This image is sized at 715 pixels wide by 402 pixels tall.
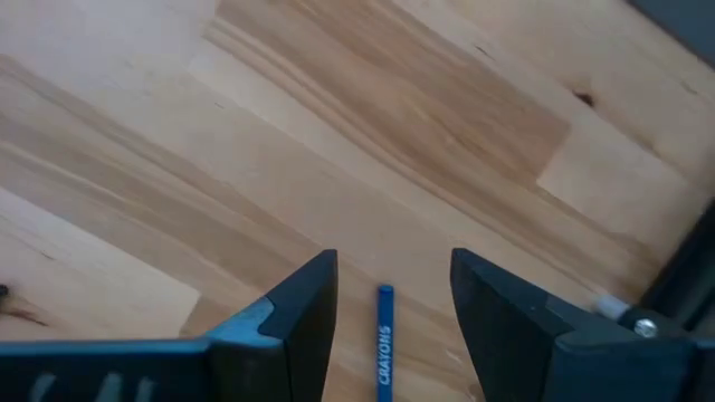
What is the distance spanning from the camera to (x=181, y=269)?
7.07 inches

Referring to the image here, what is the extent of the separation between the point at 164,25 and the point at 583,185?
218mm

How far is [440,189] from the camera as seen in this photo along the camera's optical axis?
184mm

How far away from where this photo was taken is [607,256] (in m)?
0.196

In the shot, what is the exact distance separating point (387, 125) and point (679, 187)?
16.1 centimetres

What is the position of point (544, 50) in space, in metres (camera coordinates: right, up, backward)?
(0.088, 0.074, -0.177)

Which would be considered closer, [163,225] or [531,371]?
[531,371]

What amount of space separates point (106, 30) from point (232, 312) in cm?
14.3

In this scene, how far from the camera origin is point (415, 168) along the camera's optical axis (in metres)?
0.181

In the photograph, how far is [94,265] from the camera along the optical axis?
0.175 meters

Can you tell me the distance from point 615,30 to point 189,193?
22.3cm

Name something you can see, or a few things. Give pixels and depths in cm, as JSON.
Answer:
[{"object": "blue crayon", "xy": [384, 334], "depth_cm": 19.2}]

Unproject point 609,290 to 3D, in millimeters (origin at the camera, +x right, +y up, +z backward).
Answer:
(135, -49, -199)

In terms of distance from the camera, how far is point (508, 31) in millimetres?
174

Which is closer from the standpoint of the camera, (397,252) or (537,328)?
(537,328)

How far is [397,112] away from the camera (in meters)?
0.176

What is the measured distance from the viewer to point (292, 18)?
0.165 meters

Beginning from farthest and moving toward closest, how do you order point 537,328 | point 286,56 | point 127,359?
point 286,56
point 537,328
point 127,359
